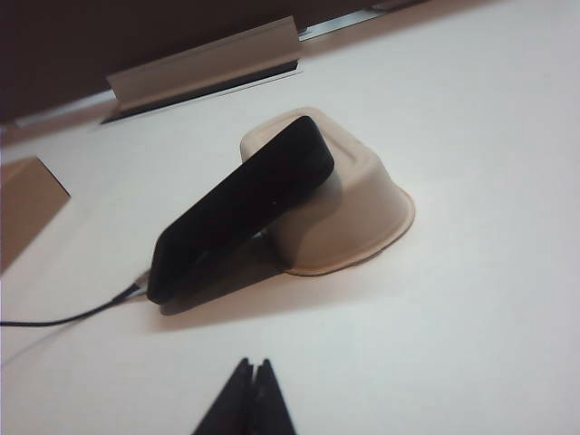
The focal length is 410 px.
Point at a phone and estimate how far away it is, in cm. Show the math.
Pixel: (294, 162)
Edges: (147, 287), (322, 139)
Size in pixels = sqrt((322 - 147)**2 + (287 - 139)**2) = 229 px
True size ~ 16.7 cm
Depth = focal length * true size / size in pixels = 410 * 16.7 / 229 = 29.9 cm
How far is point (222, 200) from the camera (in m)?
0.30
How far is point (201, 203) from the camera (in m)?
0.33
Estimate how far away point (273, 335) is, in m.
0.26
